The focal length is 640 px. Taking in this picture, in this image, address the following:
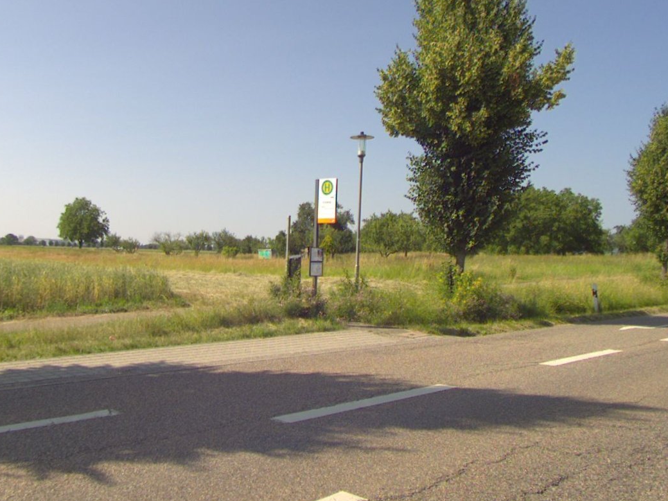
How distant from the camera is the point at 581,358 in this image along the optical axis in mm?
11397

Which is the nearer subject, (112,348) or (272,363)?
(272,363)

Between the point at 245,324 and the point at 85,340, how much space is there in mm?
3820

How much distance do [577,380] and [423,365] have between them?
202 centimetres

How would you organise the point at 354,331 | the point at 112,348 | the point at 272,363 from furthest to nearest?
the point at 354,331 > the point at 112,348 > the point at 272,363

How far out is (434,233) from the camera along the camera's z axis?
66.2ft

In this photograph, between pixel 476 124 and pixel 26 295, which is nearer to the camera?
pixel 26 295

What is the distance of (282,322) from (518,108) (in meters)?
9.14

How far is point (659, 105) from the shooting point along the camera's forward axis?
120 ft

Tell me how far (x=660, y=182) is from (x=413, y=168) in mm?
19837

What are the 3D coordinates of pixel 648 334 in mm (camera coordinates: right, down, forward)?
(7161, 1885, 16362)

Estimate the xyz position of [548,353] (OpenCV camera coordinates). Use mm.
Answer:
(3626, 1732, 11881)

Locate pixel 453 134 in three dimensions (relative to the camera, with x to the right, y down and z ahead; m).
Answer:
(3.31, -3.19, 19.15)

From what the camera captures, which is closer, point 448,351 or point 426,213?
point 448,351

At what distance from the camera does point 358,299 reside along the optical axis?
54.4 ft

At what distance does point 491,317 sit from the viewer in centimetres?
1962

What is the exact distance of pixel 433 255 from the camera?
32.7 m

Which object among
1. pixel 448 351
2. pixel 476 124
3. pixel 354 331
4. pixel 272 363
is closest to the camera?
pixel 272 363

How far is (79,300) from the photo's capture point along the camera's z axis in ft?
51.6

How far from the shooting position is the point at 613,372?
991 centimetres

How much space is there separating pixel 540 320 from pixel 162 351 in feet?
38.9

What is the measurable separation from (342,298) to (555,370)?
751cm

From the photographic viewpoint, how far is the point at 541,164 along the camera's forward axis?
1945cm
